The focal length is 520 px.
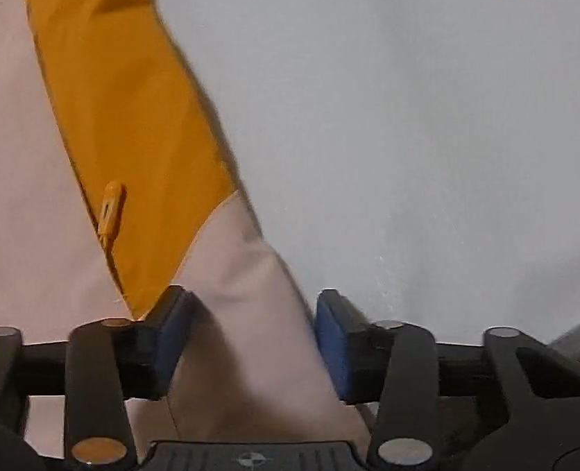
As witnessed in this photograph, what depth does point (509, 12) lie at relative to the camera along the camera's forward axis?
0.191 metres

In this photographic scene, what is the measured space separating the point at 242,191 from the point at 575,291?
120mm

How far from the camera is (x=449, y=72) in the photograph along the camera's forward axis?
7.31 inches

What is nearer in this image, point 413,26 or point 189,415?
point 189,415

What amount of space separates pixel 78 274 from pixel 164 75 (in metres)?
0.080

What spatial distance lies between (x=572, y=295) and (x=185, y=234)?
0.129 meters

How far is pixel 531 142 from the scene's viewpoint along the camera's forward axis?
17.2cm

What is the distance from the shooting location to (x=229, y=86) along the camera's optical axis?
0.644 feet

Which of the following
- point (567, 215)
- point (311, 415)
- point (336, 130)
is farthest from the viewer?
point (336, 130)

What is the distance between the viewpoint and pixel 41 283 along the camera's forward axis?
0.170 meters

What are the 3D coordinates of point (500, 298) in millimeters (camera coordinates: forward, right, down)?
(156, 67, 21)

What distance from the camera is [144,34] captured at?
192mm

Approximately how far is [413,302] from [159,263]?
8.2 cm

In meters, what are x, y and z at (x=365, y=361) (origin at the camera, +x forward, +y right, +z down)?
(0.095, 0.014, 0.024)

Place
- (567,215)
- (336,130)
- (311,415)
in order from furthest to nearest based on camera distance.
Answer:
1. (336,130)
2. (567,215)
3. (311,415)

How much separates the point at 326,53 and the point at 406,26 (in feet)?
0.116

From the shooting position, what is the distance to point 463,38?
7.46 inches

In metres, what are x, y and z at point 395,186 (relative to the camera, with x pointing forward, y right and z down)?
(0.174, 0.036, -0.016)

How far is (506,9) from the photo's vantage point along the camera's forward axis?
0.630 feet

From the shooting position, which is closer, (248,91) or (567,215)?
(567,215)

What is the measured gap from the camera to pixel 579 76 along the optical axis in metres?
0.177

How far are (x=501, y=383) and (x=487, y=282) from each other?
8.9cm
